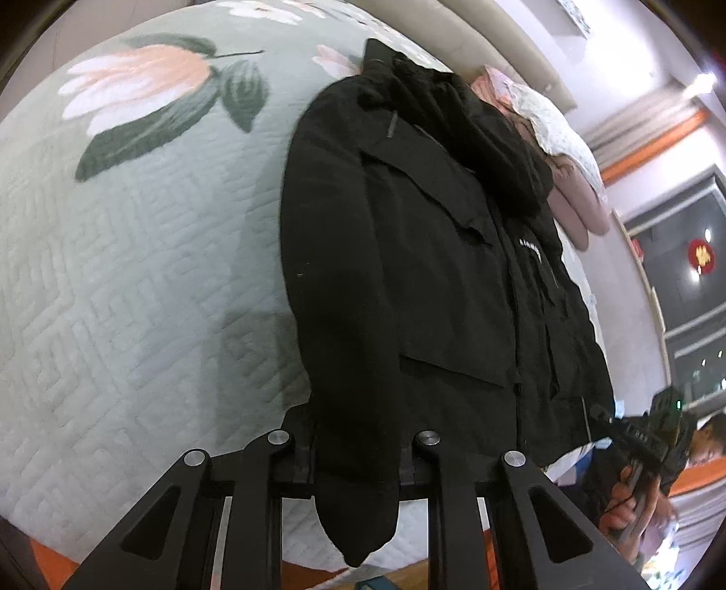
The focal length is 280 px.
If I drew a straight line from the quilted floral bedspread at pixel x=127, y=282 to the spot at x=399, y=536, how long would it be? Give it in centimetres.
19.7 centimetres
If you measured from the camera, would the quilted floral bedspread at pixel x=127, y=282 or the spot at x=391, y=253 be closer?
the quilted floral bedspread at pixel x=127, y=282
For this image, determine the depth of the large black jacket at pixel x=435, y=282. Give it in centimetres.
17.2 centimetres
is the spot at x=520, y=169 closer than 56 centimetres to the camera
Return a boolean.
true
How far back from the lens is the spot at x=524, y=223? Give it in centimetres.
35.6 centimetres
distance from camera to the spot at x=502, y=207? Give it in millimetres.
328 millimetres
